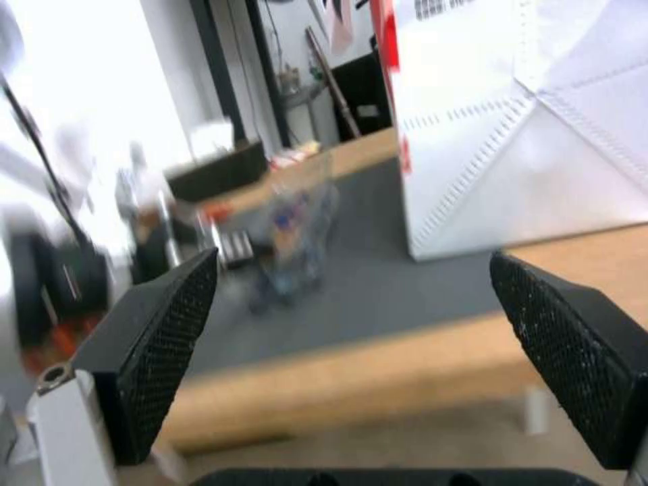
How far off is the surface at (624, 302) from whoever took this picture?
Roughly 20.4 cm
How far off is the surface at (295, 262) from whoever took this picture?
Roughly 34.4 cm
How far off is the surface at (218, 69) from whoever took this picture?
Roughly 94.9 cm
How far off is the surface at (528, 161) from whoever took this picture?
Roughly 25.0 cm
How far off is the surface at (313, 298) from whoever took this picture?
Roughly 32.8 cm
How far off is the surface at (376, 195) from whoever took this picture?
Roughly 48.3 cm
